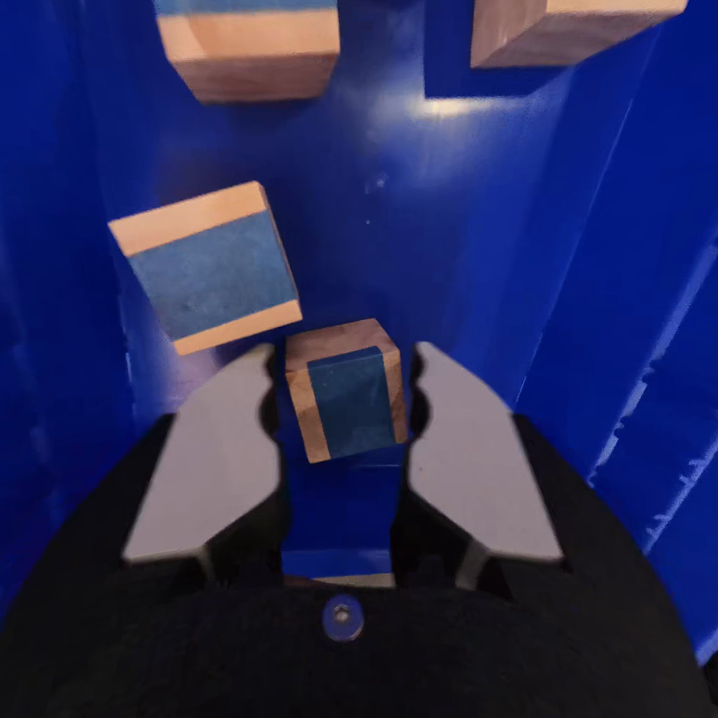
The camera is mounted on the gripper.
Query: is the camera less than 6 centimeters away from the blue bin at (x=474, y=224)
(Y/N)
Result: N
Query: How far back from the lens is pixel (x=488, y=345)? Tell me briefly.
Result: The depth is 17.0 centimeters.
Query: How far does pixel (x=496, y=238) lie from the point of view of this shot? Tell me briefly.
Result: Its depth is about 15.1 centimeters.
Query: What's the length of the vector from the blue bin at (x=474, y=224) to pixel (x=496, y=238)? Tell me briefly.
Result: roughly 1.2 centimeters
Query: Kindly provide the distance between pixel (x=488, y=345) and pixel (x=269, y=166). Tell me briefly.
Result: approx 12.0 centimeters
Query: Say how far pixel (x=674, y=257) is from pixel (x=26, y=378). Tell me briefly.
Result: Looks like 19.7 centimeters.
